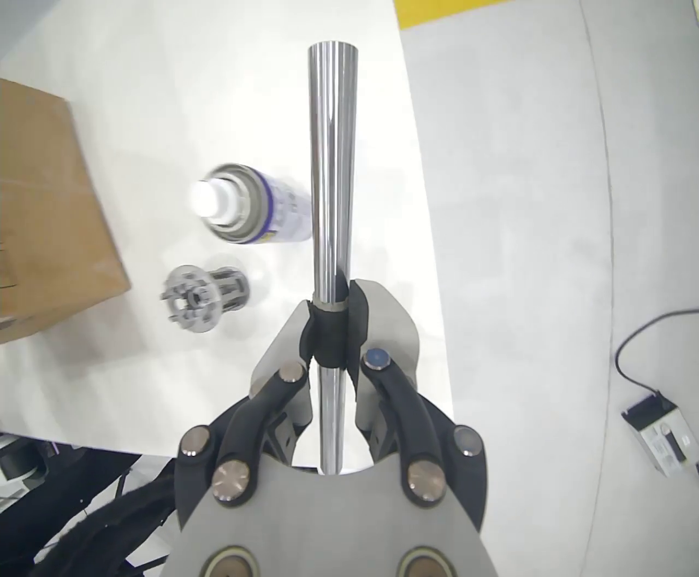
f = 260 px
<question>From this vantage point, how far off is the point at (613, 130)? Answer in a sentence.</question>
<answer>The point at (613, 130) sits about 24.2 in away.</answer>
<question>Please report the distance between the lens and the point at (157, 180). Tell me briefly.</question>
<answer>Around 10.6 in.</answer>
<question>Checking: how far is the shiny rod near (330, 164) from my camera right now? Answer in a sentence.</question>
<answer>I'd estimate 3.7 in.</answer>
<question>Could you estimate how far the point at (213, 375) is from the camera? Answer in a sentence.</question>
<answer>The camera is 12.3 in from the point at (213, 375).</answer>
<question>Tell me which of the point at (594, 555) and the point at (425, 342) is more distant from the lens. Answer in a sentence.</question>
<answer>The point at (594, 555) is more distant.</answer>
